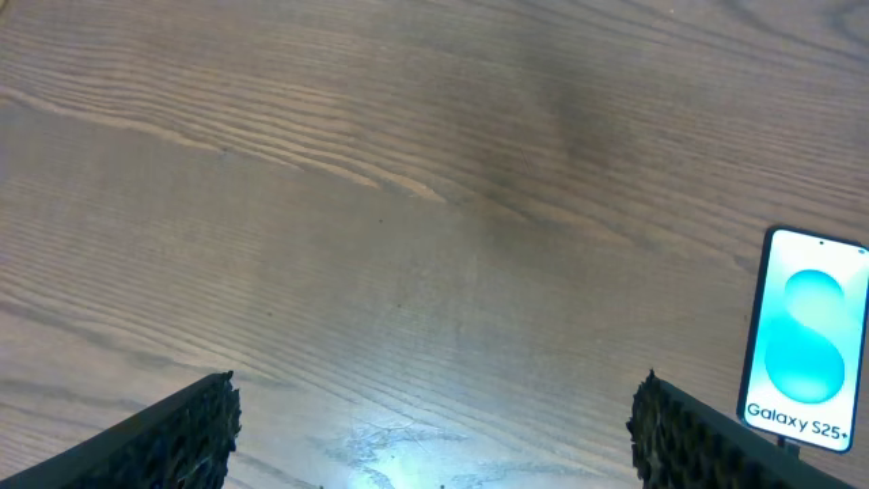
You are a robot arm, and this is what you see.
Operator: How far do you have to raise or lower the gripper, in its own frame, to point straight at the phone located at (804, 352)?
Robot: It's 14.6 cm down.
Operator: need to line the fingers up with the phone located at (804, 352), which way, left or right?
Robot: Right, no doubt.
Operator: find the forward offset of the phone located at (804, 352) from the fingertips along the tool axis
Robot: Close to 19.1 cm.
